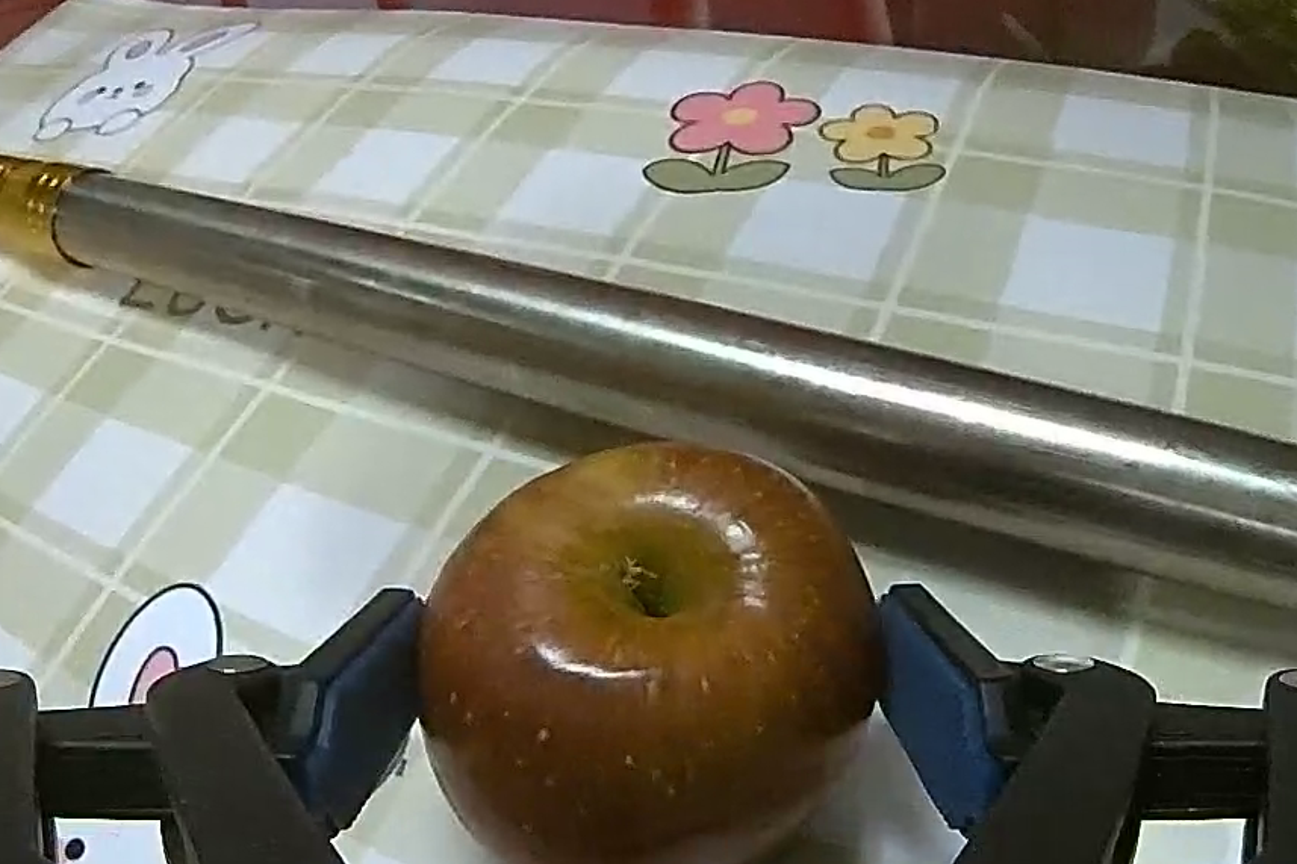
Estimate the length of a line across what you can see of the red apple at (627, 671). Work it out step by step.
Actual span ≈ 5.3 cm
Edge pixels: (420, 713), (875, 623)
Span in the image = sqrt((875 - 420)^2 + (713 - 623)^2) = 464 px
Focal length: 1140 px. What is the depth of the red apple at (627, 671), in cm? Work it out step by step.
Distance from the camera = focal length * actual span / span in the image = 1140 * 5.3 / 464 = 13.0 cm
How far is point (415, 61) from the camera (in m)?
0.370
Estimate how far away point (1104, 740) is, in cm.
8.1
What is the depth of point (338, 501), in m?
0.232
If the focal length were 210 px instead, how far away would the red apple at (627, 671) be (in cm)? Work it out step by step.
Distance from the camera = focal length * actual span / span in the image = 210 * 5.3 / 464 = 2.4 cm
